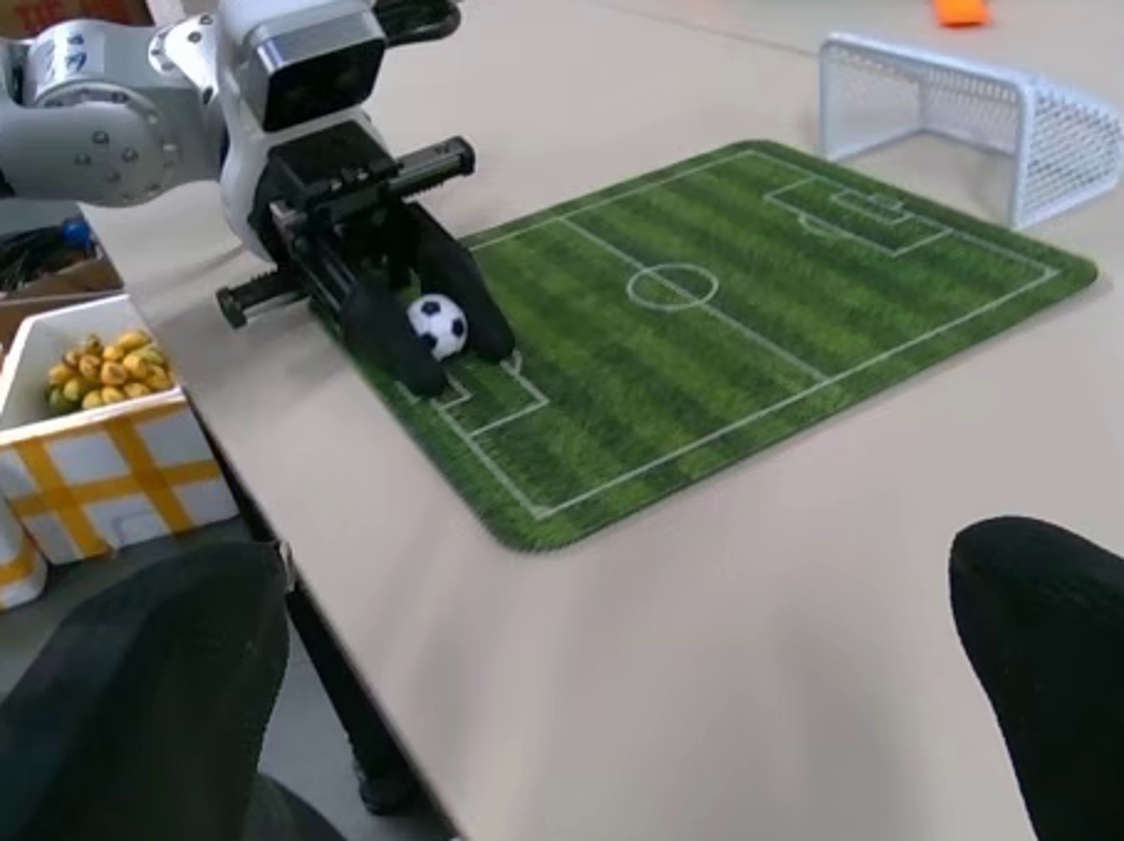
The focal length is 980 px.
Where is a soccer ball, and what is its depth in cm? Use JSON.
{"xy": [436, 315], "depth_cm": 33.9}
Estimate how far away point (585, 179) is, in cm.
46.1
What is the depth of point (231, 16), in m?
0.314
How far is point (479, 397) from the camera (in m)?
0.324
